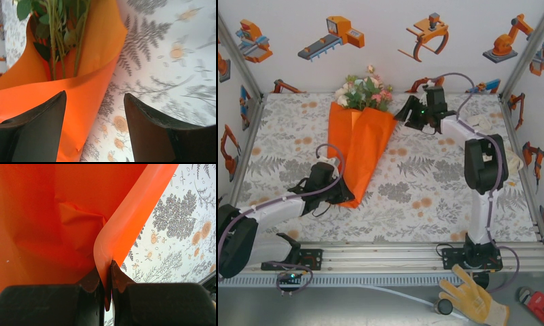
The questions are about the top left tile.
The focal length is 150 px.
Q: Teleop check — nudging the hand 6 centimeters forward, would it still be short of the flowers near (56, 28)? Answer yes or no.
A: Yes.
Q: gripper axis vs the flowers near (56, 28): inside 4 centimeters? Answer yes or no.
A: No.
